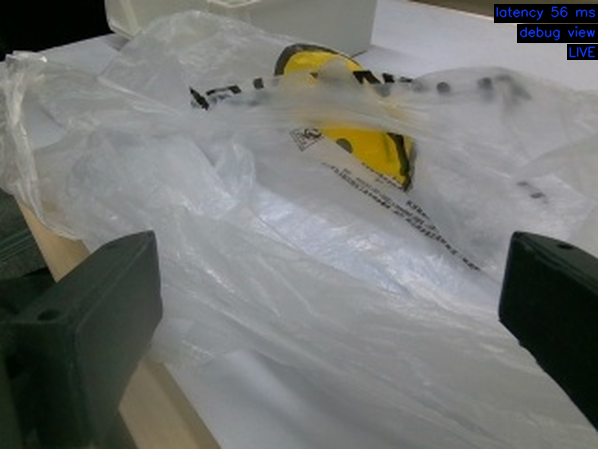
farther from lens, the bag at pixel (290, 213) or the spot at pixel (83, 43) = spot at pixel (83, 43)
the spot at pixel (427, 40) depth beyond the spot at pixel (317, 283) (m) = 0.238
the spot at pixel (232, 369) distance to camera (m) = 0.177
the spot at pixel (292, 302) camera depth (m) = 0.197
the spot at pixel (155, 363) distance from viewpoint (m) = 0.183
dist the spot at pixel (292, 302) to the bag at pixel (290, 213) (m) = 0.059
